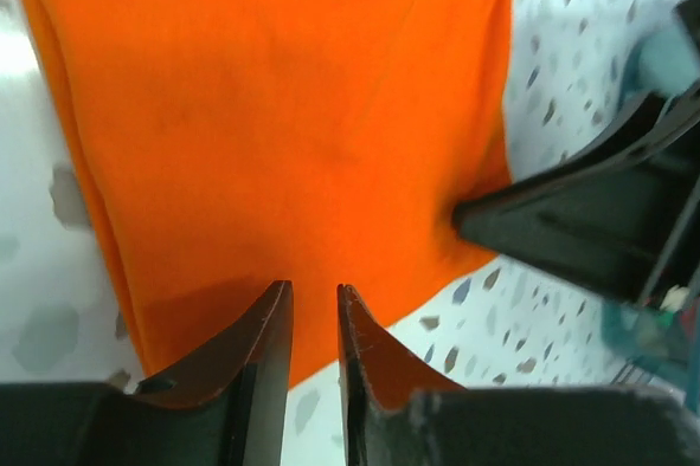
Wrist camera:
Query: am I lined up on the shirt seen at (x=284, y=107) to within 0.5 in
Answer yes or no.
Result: No.
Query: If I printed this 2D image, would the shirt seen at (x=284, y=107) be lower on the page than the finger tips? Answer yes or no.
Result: No.
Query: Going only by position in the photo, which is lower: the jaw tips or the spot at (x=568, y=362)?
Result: The spot at (x=568, y=362) is lower in the photo.
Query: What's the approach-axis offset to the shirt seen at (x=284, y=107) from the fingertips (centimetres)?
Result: Only counting the approach direction, the shirt seen at (x=284, y=107) is forward of the fingertip plane by 5.8 cm.
